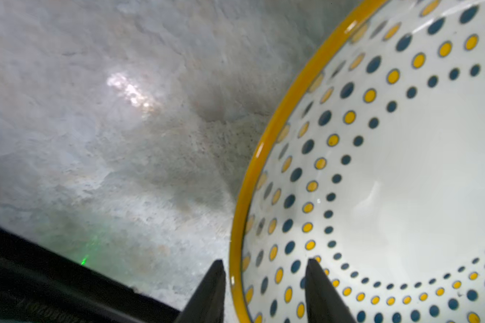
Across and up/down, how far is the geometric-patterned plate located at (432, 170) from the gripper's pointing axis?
right: 8.0 cm; up: 2.1 cm

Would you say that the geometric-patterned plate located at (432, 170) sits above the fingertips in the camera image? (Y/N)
Y

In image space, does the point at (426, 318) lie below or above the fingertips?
below

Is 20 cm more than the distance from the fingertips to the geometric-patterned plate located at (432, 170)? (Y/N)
Y

